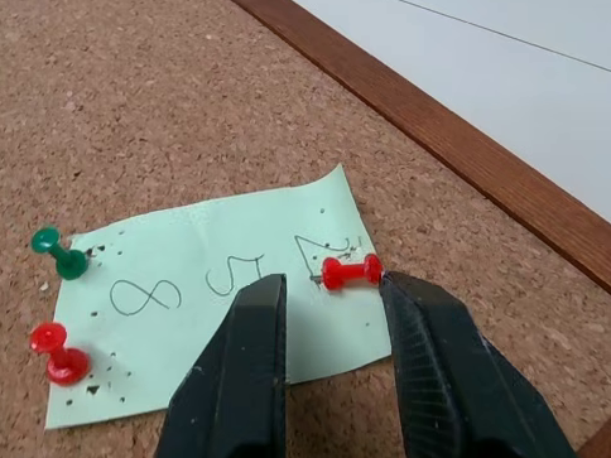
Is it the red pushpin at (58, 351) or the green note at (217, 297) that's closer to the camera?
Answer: The red pushpin is closer.
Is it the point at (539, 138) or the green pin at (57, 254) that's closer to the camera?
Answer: The green pin at (57, 254) is closer.
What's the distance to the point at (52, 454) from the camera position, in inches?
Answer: I'd say 3.5 in.
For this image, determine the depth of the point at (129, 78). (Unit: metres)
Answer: That's 0.165 m.
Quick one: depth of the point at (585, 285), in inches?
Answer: About 4.7 in from the camera.
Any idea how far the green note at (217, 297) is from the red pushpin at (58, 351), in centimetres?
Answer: About 3.5 cm, straight-line.
